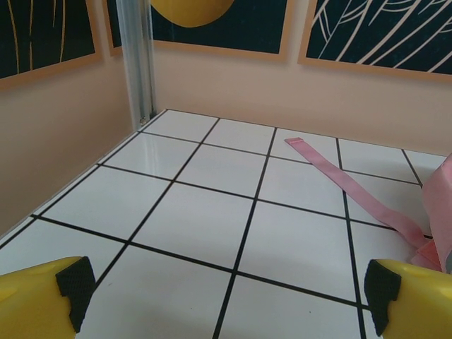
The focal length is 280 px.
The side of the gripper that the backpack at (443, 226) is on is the right.
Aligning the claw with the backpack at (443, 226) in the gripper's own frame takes 6.6 in to the right and 2.4 in down.
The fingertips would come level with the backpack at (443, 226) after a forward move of 4.1 in.
